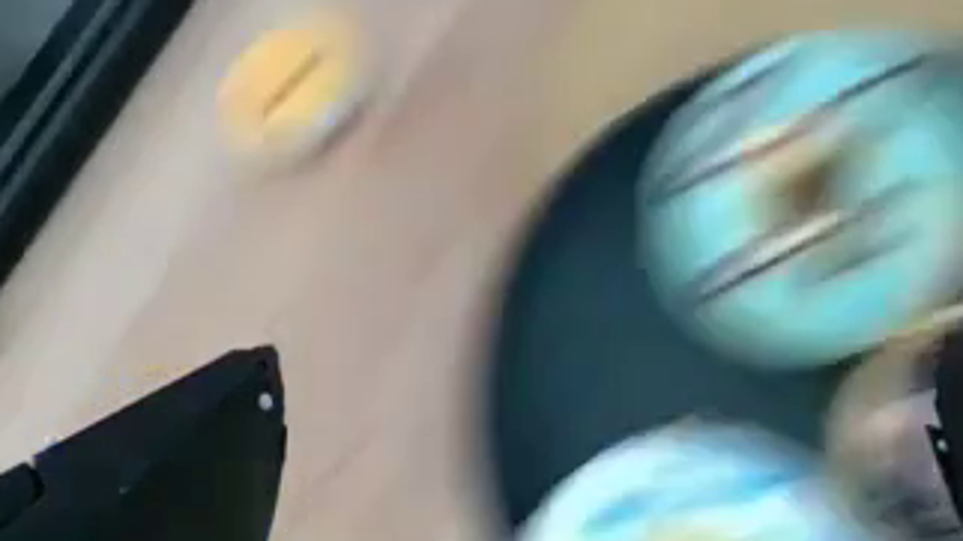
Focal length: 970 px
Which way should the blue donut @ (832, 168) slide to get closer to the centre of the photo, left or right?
left
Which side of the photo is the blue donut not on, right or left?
left
